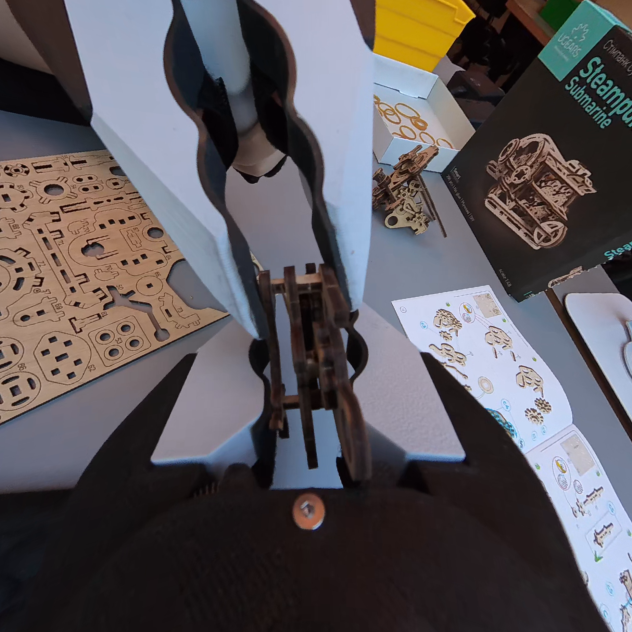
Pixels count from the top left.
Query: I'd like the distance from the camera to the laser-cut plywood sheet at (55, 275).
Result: 16.5 centimetres
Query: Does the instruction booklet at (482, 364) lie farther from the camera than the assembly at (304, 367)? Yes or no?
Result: yes
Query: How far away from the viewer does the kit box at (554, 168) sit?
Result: 26.3 centimetres
